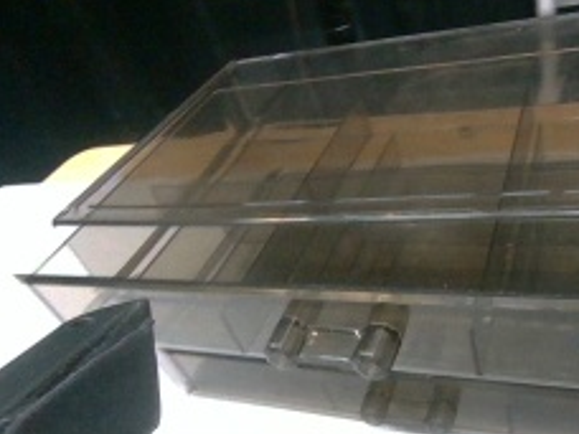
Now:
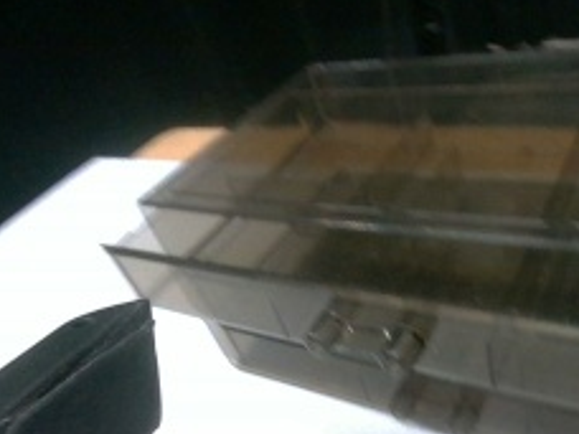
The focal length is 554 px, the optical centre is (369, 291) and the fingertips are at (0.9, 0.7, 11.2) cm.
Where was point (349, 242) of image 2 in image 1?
[295, 243]
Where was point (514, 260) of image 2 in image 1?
[479, 239]
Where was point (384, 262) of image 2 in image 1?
[337, 260]
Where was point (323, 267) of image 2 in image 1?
[274, 271]
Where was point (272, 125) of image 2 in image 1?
[195, 128]
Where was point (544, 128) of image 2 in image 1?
[482, 105]
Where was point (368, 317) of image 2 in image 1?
[333, 319]
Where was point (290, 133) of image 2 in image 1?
[215, 135]
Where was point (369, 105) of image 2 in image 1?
[296, 98]
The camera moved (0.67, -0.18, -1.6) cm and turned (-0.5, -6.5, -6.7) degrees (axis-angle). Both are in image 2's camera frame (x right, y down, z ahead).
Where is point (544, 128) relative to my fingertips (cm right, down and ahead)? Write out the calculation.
Same point in image 1: (482, 105)
Lens distortion: small
Without the rotation = (482, 105) rotated by (0.5, 6.5, 6.7) degrees = (572, 112)
Parallax in x = 572 − 544 = 28 px
Pixels from centre = 572 − 369 = 203 px
Depth = (focal length × move right − pixels from centre × move ahead) ÷ parallax = (554 × 0.67 − 203 × (-1.6)) ÷ 28 = (371.18 − (-324.8)) ÷ 28 = 695.98 ÷ 28 = 24.9 cm
Right of the camera = (x − centre x) × depth ÷ focal length = (544 − 369) × 24.9 ÷ 554 = 7.9 cm
Down from the camera = (y − centre y) × depth ÷ focal length = (128 − 291) × 24.9 ÷ 554 = -7.3 cm
Offset = (right, down, depth) − fingertips = (7.9, -7.3, 24.9) − (0.9, 0.7, 11.2) = (7.0, -8.0, 13.7) cm
Would the fingertips close on that exact spot? no
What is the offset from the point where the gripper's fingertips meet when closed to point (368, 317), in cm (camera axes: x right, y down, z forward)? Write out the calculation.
Same point in image 1: (333, 319)
Lens distortion: small
Without the rotation = (333, 319) rotated by (0.5, 6.5, 6.7) degrees = (393, 313)
Parallax in x = 393 − 368 = 25 px
Pixels from centre = 393 − 369 = 24 px
Depth = (focal length × move right − pixels from centre × move ahead) ÷ parallax = (554 × 0.67 − 24 × (-1.6)) ÷ 25 = (371.18 − (-38.4)) ÷ 25 = 409.58 ÷ 25 = 16.4 cm
Right of the camera = (x − centre x) × depth ÷ focal length = (368 − 369) × 16.4 ÷ 554 = 0.0 cm
Down from the camera = (y − centre y) × depth ÷ focal length = (317 − 291) × 16.4 ÷ 554 = 0.8 cm
Offset = (right, down, depth) − fingertips = (0.0, 0.8, 16.4) − (0.9, 0.7, 11.2) = (-0.9, 0.1, 5.2) cm
Would the fingertips close on that exact spot? no
